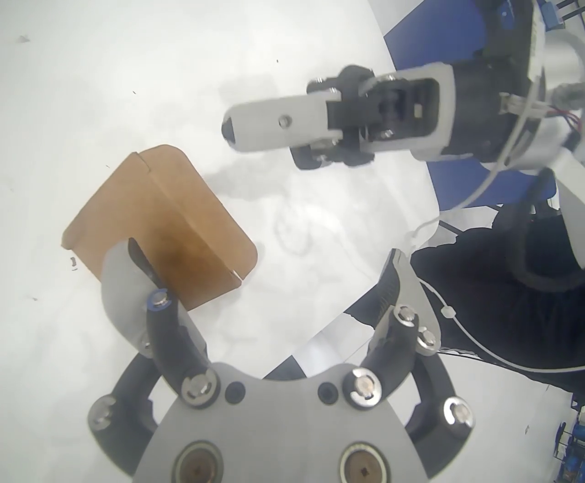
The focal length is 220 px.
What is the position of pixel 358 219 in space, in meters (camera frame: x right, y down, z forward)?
(0.110, -0.033, 0.324)

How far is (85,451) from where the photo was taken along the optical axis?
7.09 inches

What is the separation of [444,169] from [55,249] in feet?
1.95

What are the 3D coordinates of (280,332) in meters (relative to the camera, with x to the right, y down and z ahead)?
(-0.005, 0.113, 0.271)

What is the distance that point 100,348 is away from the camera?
190 mm

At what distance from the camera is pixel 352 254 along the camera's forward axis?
31.9cm

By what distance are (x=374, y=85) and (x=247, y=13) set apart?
26.9cm

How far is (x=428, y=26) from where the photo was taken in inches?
13.95

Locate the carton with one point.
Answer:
(160, 223)

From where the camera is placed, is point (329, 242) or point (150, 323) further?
point (329, 242)

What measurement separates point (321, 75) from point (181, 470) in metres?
0.39

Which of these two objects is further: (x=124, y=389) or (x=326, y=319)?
(x=326, y=319)

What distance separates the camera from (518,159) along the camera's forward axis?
0.11 metres

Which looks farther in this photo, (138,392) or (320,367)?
(320,367)

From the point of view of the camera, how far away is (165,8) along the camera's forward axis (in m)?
0.21

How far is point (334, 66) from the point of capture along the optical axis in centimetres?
30.5

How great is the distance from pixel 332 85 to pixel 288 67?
0.23 meters

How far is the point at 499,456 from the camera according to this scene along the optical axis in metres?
2.02
